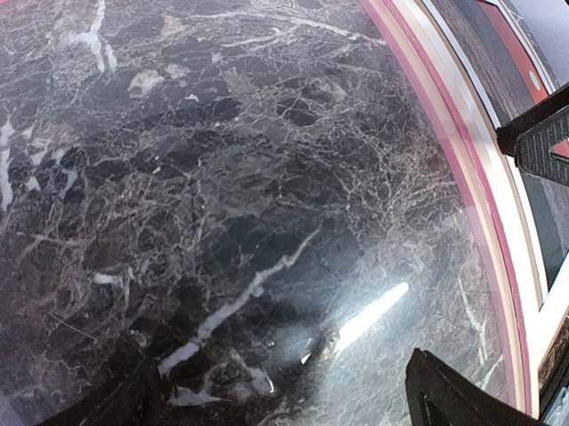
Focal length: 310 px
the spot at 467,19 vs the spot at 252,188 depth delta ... 3.8 inches
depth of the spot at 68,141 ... 3.9 inches
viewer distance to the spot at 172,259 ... 4.2 inches
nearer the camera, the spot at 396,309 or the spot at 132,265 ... The spot at 132,265
